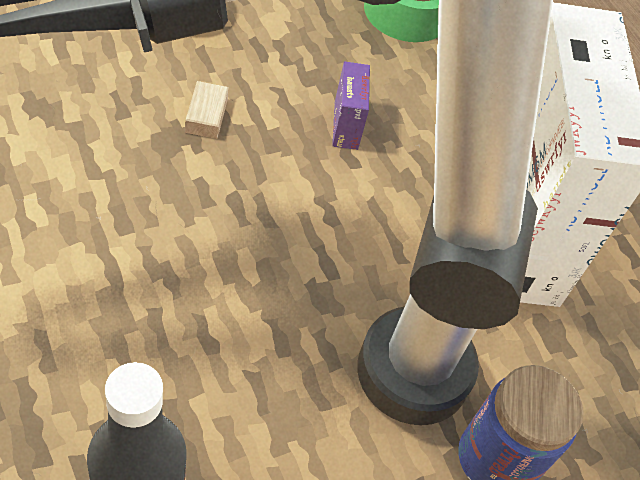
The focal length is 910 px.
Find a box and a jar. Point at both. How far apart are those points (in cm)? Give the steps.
Box: pixel (351, 105), depth ≈ 86.3 cm
Jar: pixel (521, 426), depth ≈ 63.9 cm
Offset across the image ≈ 28.3 cm
Depth offset = 86.3 - 63.9 = 22.4 cm
Straight-line distance = √(offset across the image² + depth offset²) = √(28.3² + 22.4²) = 36.1 cm
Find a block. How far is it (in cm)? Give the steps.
Pixel: (206, 110)
Edge pixels: (190, 105), (223, 114)
Span in pixels = √((223 - 190)² + (114 - 105)²) = 34 px
True span ≈ 3.3 cm
Depth = focal length · true span / span in pixels = 910 · 3.3 / 34 = 88.3 cm
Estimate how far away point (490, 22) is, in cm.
44.1
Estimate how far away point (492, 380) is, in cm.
78.1
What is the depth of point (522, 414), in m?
0.645
